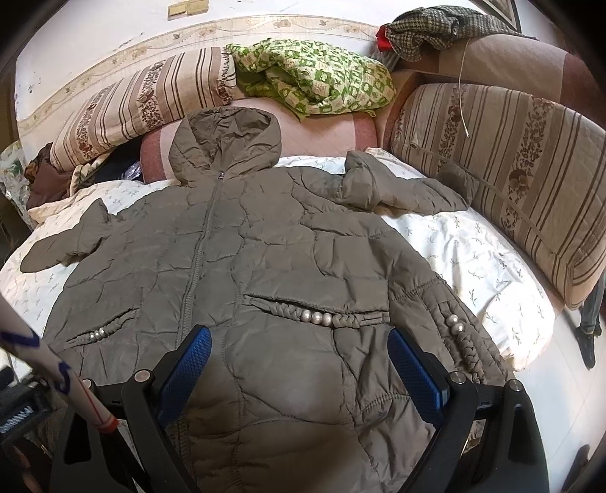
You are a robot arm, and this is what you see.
distance from camera to pixel (391, 317) - 19.3 cm
closest between pixel (107, 256) and pixel (454, 357) - Pixel (454, 357)
pixel (433, 131) distance to camera - 51.8 cm
pixel (353, 117) distance to camera - 65.6 cm
pixel (408, 148) distance from viewpoint - 63.0 cm
pixel (380, 374) depth (from camera) - 15.7 cm
